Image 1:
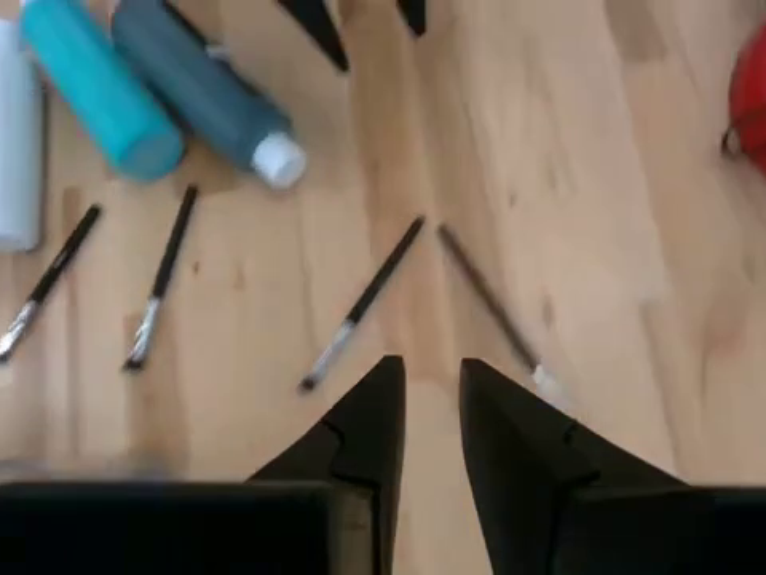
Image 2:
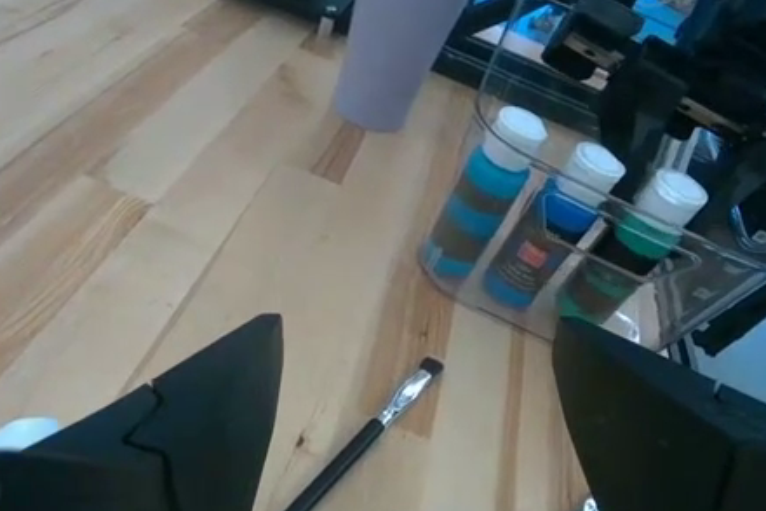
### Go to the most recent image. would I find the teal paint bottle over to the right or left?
Right.

